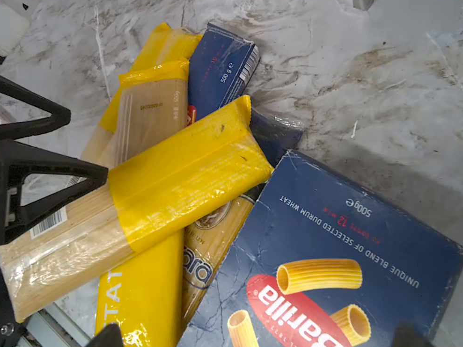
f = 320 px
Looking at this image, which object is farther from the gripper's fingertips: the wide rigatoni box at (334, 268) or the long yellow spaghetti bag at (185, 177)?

The long yellow spaghetti bag

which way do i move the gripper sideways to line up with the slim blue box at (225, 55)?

Left

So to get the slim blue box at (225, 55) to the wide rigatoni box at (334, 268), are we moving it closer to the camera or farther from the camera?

Closer

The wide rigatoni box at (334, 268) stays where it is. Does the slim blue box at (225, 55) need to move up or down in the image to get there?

Down

